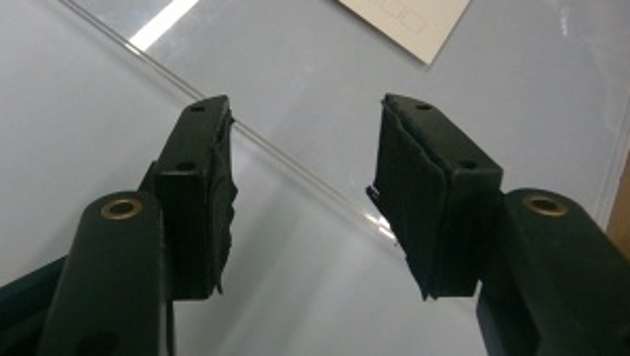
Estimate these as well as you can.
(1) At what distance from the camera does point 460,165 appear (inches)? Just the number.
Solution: 3.2
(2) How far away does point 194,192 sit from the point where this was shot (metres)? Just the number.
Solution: 0.079
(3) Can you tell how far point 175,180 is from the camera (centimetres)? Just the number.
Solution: 7.9
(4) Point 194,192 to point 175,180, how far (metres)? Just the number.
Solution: 0.004
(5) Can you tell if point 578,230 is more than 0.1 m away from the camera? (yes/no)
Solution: No.
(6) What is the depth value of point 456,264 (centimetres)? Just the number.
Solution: 8.7
